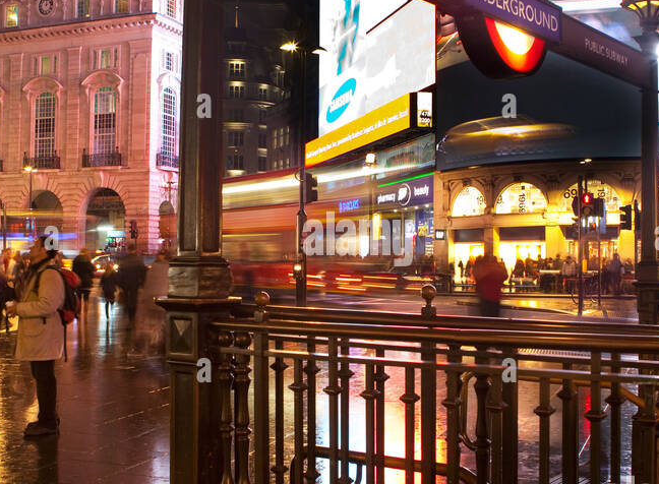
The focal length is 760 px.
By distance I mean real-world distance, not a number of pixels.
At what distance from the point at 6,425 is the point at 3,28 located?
56.8m

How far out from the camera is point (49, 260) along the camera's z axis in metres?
7.91

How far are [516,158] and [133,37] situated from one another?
97.9 feet

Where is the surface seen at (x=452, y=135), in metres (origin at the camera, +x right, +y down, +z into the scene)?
(6.04, -5.16, 37.30)

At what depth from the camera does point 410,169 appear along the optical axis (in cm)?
4202

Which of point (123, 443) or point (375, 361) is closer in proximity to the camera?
point (375, 361)

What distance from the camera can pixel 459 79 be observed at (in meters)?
37.0

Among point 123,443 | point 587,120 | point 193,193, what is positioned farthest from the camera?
point 587,120

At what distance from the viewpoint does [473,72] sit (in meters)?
36.2

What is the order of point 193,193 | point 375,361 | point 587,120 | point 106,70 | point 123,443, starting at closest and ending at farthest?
1. point 375,361
2. point 193,193
3. point 123,443
4. point 587,120
5. point 106,70

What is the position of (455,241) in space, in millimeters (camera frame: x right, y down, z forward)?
(6485, 10, 38786)

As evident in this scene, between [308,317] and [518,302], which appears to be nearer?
[308,317]

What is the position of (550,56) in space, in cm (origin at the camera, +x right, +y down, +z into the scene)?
(978, -814, 3360)

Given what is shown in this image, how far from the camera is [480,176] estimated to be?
37.5m

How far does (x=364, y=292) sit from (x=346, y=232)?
1154cm

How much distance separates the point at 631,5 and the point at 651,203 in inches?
79.8

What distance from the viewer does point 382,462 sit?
3.42 m

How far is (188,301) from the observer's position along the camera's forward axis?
132 inches

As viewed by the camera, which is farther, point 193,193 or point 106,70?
point 106,70

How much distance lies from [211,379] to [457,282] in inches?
1309

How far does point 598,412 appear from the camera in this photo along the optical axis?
8.66ft

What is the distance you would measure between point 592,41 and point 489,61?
1656 mm

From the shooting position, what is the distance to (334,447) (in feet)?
11.2
